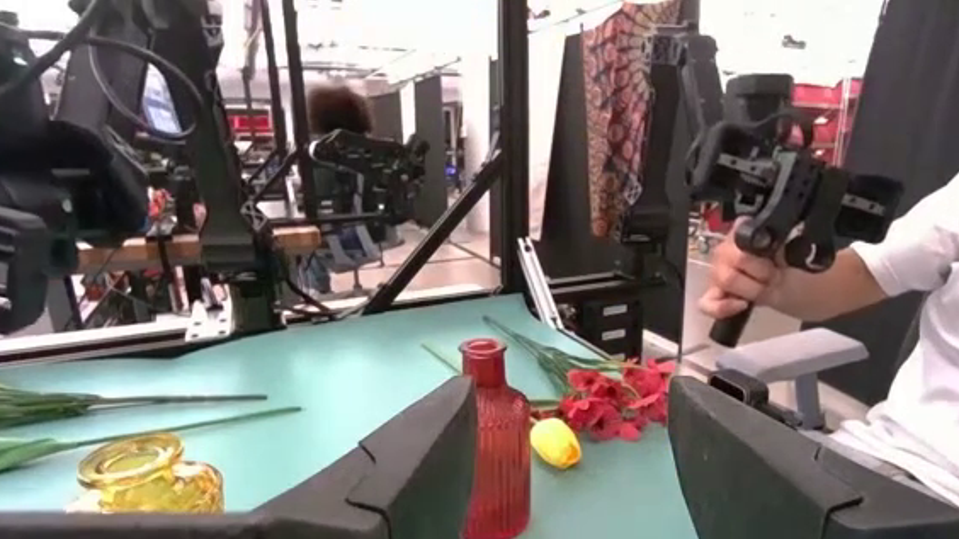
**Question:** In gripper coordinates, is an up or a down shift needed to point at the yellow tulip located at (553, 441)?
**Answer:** Down.

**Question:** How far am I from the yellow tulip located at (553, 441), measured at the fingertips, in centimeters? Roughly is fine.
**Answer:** Approximately 34 cm.

